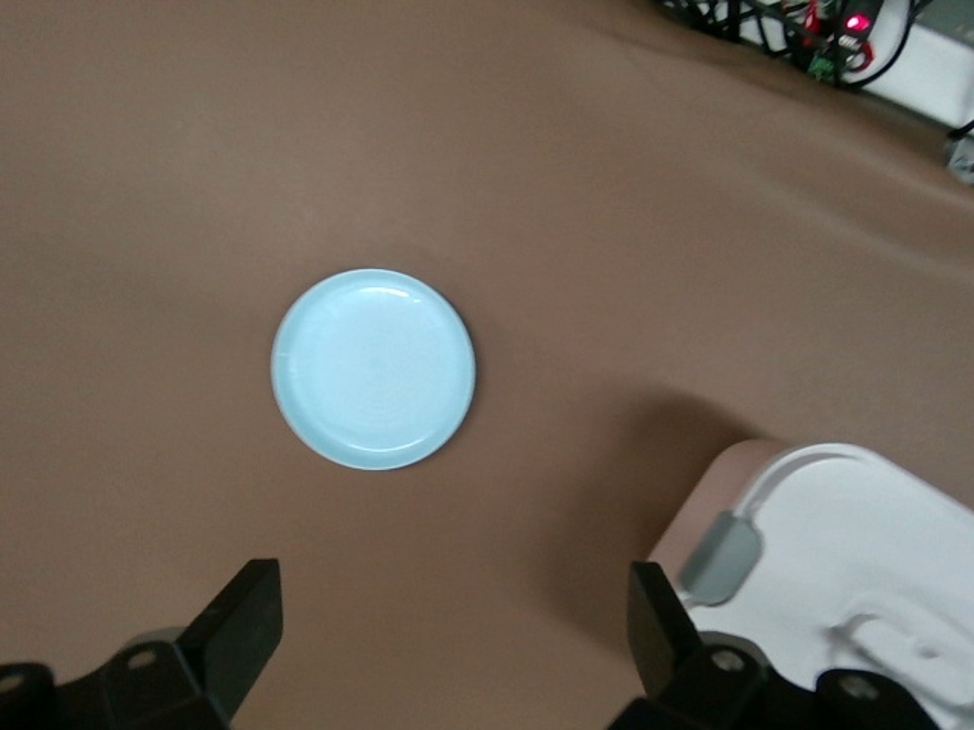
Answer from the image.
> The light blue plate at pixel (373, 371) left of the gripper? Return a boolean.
true
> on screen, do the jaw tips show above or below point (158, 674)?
The jaw tips appear above point (158, 674) in the image.
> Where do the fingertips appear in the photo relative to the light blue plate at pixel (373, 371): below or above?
In the photo, the fingertips are below the light blue plate at pixel (373, 371).
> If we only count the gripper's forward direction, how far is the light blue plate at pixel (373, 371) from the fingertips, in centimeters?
Close to 39.2 cm.
